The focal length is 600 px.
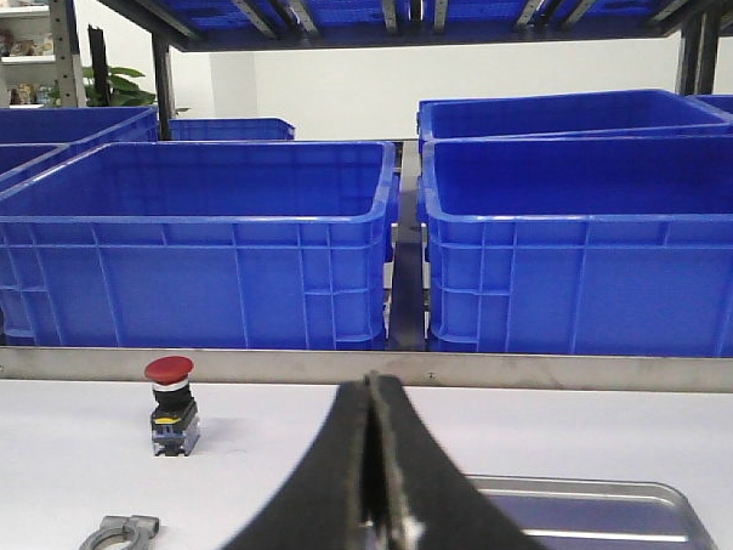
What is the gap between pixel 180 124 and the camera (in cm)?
213.8

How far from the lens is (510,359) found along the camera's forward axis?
593 millimetres

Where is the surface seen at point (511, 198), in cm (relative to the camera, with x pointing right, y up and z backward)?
(20.3, 10.7, -83.7)

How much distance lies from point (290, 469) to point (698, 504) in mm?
301

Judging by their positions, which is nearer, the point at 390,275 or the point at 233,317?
the point at 233,317

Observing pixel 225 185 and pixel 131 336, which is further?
pixel 225 185

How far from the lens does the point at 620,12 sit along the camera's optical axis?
6.592 feet

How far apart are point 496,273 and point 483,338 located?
72 millimetres

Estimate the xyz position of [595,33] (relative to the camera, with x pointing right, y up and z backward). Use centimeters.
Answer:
(79.8, 84.4, -209.5)

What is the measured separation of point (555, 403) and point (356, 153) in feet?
1.422

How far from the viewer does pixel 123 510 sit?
0.441 meters

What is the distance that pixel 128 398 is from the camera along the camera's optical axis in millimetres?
598

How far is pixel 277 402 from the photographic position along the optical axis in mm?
584

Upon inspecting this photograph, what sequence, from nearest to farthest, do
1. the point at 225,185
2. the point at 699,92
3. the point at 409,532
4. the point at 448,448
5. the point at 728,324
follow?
the point at 409,532
the point at 448,448
the point at 728,324
the point at 225,185
the point at 699,92

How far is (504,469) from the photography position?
480 millimetres

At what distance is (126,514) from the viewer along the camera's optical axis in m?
0.437

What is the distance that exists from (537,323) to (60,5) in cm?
158.2

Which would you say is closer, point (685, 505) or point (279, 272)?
point (685, 505)

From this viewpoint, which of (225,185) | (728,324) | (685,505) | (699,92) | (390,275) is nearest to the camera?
(685,505)

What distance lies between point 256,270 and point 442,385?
220mm

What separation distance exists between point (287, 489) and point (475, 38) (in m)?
2.161

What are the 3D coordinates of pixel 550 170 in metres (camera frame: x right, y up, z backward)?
(0.250, 0.142, -0.816)

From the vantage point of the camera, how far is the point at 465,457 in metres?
0.495
